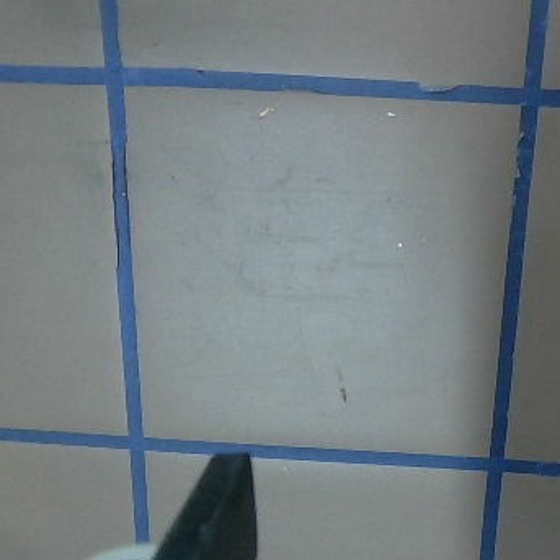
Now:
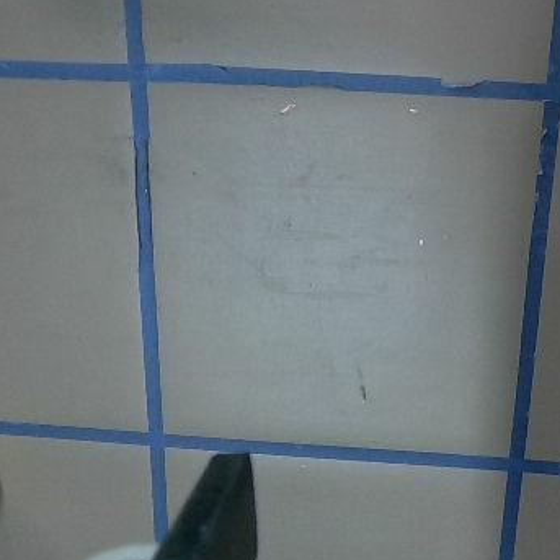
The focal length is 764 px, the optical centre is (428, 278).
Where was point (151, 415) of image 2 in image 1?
[130, 419]
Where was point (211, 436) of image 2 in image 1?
[191, 439]
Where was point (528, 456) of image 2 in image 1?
[507, 456]
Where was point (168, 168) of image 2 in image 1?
[146, 172]
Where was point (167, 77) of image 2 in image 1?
[144, 81]
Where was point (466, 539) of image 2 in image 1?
[447, 539]
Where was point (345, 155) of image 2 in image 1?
[323, 159]
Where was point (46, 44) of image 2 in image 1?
[21, 48]
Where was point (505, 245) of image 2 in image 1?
[483, 248]
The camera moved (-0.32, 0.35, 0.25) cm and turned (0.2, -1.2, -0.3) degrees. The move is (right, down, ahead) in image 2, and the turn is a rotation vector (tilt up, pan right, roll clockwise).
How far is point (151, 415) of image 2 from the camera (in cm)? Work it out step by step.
Match in image 1: (130, 419)
Lens distortion: small
With the camera's turn undone = (130, 419) rotated by (-0.2, 1.2, 0.3) degrees = (147, 419)
Shift in x = 147 - 151 = -4 px, too small to triangulate
Estimated depth ~ 50.3 cm
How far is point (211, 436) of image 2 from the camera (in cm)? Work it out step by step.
Match in image 1: (191, 439)
Lens distortion: small
With the camera's turn undone = (191, 439) rotated by (-0.2, 1.2, 0.3) degrees = (207, 440)
Shift in x = 207 - 211 = -4 px, too small to triangulate
Estimated depth ~ 50.6 cm
